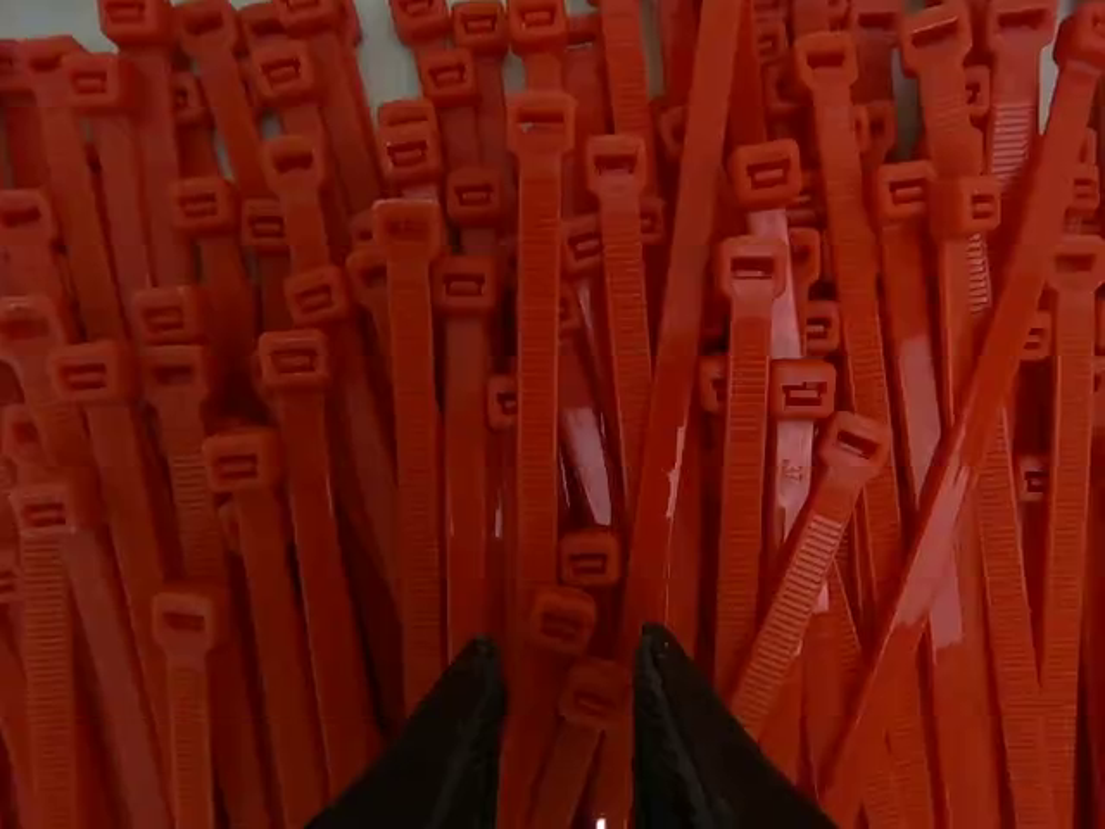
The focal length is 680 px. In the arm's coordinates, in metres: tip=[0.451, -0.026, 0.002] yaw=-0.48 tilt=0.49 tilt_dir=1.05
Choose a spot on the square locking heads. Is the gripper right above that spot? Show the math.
Square locking heads: pixel (539, 121)
Going straight down, the gripper lands at: (570, 661)
Gap right in the picture ≈ -0.004 m
Gap up in the picture ≈ 0.077 m
Picture right, in the arm's axes = (cos(yaw), sin(yaw)) = (cos(-0.48), sin(-0.48)) = (0.887, -0.462)
Picture up, in the arm's axes = (-sin(yaw), cos(yaw)) = (0.462, 0.887)
Move = gap right * picture right + gap up * picture up = -0.004 * (0.887, -0.462) + 0.077 * (0.462, 0.887) = (0.032, 0.070) m
Goal = tip + move = (0.451, -0.026) + (0.032, 0.070) = (0.483, 0.044) m
Length of the move = sqrt(0.032^2 + 0.070^2) = 0.077 m
Lined up (within 0.02 m)? 0.077 >= 0.02, so no
